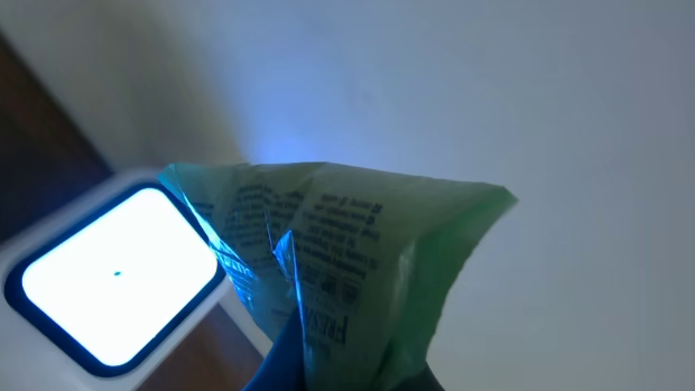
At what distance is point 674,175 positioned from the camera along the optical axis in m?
0.16

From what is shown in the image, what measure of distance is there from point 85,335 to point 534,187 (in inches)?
8.88

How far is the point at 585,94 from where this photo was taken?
0.16 metres

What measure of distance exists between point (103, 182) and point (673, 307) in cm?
36.4

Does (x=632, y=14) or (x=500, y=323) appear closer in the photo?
(x=632, y=14)

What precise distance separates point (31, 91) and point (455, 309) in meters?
0.33

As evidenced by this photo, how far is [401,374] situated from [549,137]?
0.15 meters

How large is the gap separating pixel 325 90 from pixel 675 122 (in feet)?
0.51

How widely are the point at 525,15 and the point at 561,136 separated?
0.06m

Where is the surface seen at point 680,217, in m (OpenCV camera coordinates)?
(0.151, 0.010, 0.166)

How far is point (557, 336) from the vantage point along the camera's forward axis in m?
0.22

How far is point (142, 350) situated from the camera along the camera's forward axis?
18.2 centimetres

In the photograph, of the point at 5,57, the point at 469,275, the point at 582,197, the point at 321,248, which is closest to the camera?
the point at 321,248

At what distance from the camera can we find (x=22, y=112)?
0.787 ft

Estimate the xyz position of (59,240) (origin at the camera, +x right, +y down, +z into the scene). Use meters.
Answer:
(-0.134, 0.021, 0.166)

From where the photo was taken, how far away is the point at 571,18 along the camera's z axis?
14.6cm

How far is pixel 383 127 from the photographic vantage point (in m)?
0.19

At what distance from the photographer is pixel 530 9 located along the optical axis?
148 mm

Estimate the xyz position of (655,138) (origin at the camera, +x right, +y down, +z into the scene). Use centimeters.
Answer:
(13.1, -2.4, 15.6)

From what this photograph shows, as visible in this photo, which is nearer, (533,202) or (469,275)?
(533,202)

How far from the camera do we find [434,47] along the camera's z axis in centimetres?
16.8

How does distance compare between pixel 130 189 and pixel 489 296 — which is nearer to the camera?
pixel 130 189

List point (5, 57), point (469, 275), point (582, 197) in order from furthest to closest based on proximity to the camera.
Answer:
point (5, 57), point (469, 275), point (582, 197)
